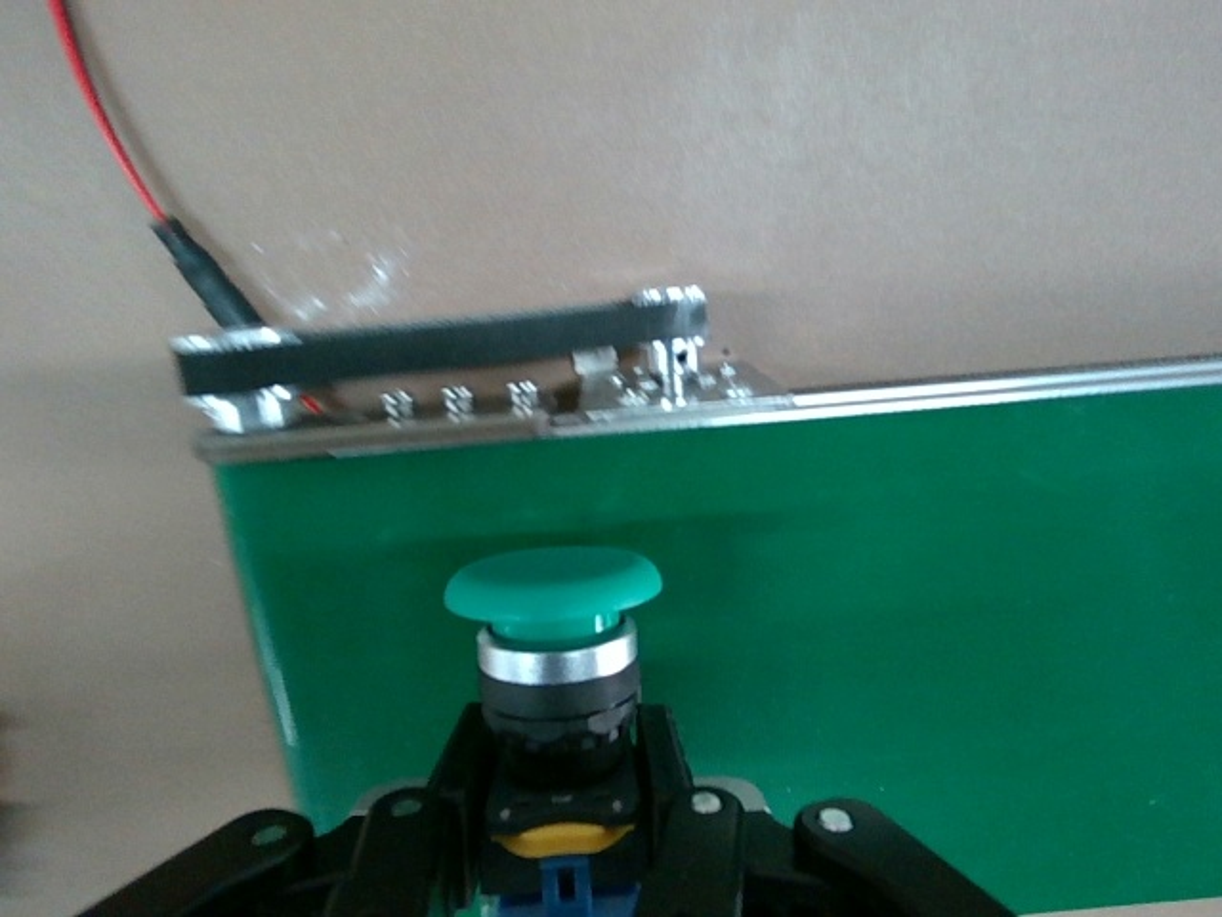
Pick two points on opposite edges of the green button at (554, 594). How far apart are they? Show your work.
True size ≈ 3.9 cm
Edge pixels: (445, 594), (659, 594)
Size in the image = 659 - 445 = 214 px
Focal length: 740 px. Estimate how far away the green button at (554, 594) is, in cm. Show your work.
Depth = focal length * true size / size in the image = 740 * 3.9 / 214 = 13.5 cm
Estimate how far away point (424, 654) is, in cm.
17.7
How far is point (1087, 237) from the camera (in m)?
0.224
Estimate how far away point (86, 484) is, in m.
0.232
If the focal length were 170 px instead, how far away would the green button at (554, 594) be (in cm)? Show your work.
Depth = focal length * true size / size in the image = 170 * 3.9 / 214 = 3.1 cm
